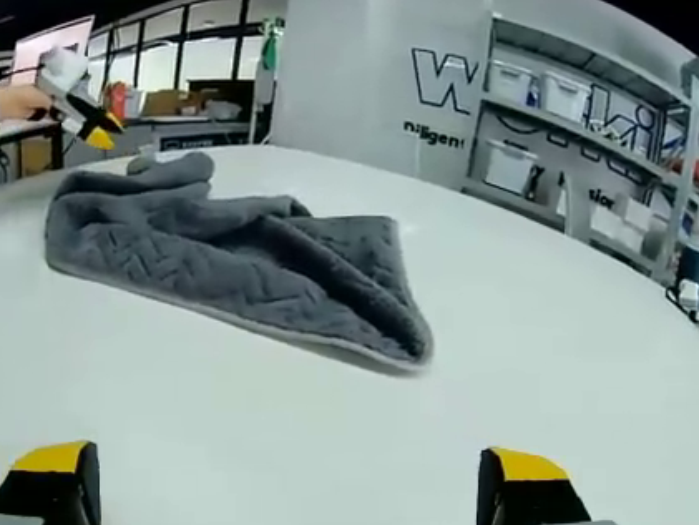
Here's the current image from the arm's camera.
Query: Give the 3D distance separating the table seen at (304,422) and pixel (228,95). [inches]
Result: 132.2in
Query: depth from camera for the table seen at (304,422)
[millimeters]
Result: 176mm
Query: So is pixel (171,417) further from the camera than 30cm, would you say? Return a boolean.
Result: false
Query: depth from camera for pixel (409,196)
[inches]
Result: 32.5in
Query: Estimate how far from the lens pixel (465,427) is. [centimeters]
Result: 19.5cm
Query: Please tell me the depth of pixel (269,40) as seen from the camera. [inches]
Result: 94.2in
